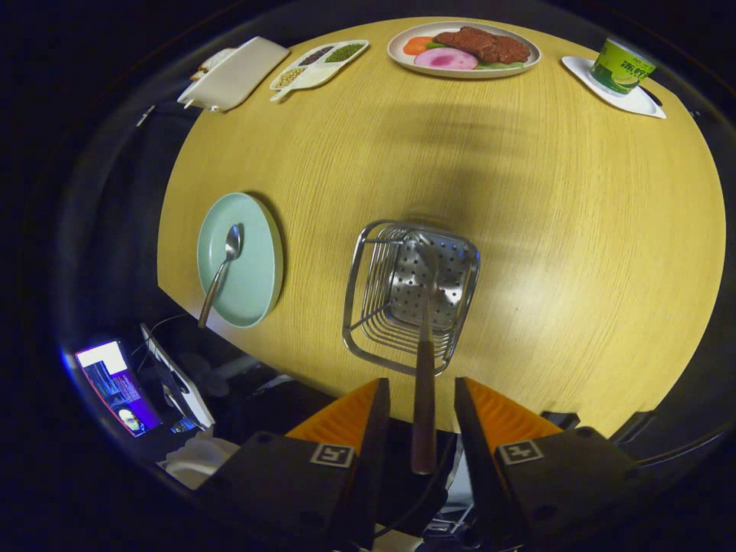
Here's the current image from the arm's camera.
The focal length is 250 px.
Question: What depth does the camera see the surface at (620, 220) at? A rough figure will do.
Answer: 0.15 metres or so.

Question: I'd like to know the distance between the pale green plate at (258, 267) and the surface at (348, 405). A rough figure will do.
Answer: Around 0.28 metres.

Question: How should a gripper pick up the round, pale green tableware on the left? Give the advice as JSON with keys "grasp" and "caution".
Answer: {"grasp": "pinch the rim from the side and keep it level while lifting", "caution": "take the spoon off first so it doesn't slide off"}

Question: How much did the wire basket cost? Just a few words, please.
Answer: Can't tell from the photo.

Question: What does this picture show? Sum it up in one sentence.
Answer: A robot gripper's jaws are near the edge of a wooden table set with a metal basket, a utensil with a dark handle, a spoon on a pale green plate, and several dishes, including one of meat and vegetables.

